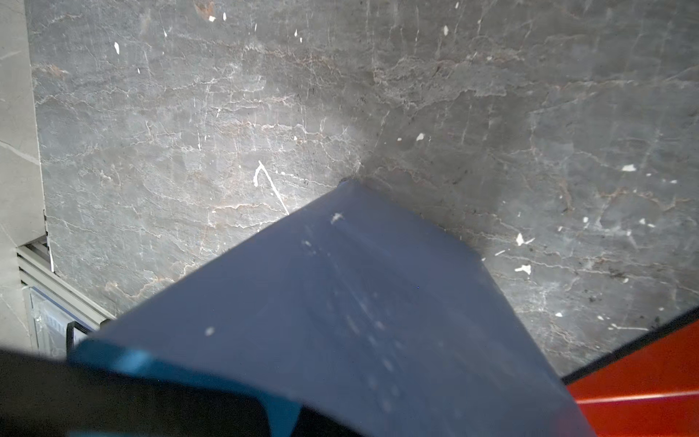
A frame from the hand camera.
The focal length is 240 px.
### Is the spot at 141,78 farther from the camera than the spot at 346,26, or is it the other way around?
A: the spot at 346,26 B: the spot at 141,78
B

### What depth would a depth sensor at the camera report for the spot at 340,161?
A: 0.462 metres B: 0.223 metres C: 0.955 metres
B

### Please tell me the depth of the spot at 325,109 as seen from the camera.
A: 0.068 metres B: 0.121 metres C: 0.215 metres D: 0.038 metres
C

